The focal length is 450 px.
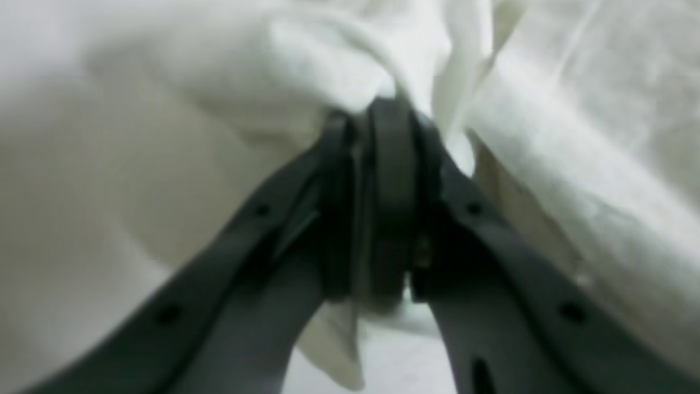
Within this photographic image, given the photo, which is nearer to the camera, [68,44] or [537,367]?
[537,367]

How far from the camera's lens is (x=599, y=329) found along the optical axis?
0.060 meters

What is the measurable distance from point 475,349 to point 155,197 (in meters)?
0.144

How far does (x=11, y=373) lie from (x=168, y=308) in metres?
0.143

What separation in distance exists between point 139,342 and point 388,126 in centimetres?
6.6

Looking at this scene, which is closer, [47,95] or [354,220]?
[354,220]

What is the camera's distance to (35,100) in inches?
7.05

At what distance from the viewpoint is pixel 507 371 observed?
0.070 m

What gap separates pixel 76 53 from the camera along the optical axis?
0.605 ft

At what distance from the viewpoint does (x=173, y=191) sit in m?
0.183

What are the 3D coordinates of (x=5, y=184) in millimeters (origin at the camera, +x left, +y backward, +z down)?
(128, -173, -5)

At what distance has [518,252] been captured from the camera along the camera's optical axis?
2.92 inches

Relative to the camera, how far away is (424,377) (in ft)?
0.611

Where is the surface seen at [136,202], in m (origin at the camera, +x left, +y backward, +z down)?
(0.083, -0.181, 0.002)

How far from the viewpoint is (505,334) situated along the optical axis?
7.0cm

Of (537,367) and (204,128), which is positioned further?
(204,128)

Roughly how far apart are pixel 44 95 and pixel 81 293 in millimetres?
78

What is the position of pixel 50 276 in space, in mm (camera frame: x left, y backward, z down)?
(110, -172, 29)

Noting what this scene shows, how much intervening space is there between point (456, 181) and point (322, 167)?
29 mm

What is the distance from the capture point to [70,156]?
17.9cm

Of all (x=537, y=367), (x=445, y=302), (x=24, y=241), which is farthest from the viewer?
(x=24, y=241)

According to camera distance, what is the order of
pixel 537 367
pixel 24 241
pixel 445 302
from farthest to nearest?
pixel 24 241 > pixel 445 302 > pixel 537 367
